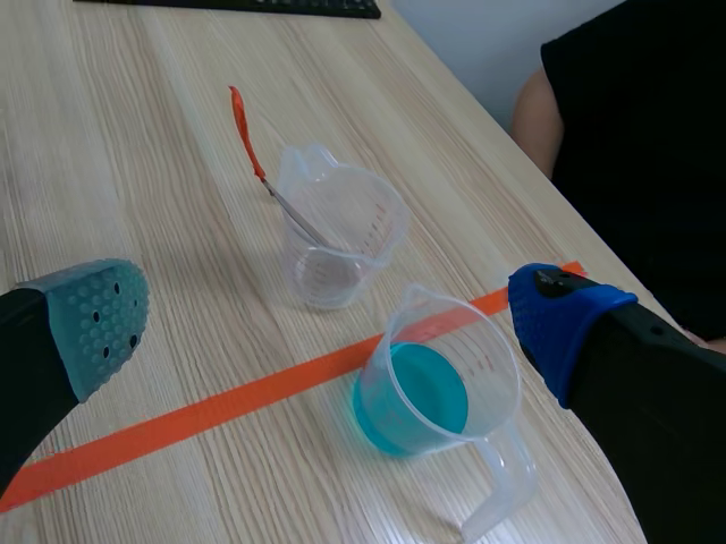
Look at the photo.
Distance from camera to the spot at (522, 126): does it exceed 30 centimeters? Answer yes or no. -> yes
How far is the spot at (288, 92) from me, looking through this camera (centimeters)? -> roughly 52.5 centimeters
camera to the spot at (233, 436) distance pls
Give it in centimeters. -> roughly 29.4 centimeters
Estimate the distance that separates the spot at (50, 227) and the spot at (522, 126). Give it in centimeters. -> roughly 65.8 centimeters
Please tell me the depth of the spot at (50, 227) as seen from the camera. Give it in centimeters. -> roughly 34.3 centimeters
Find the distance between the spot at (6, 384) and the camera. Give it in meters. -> roughly 0.075 meters
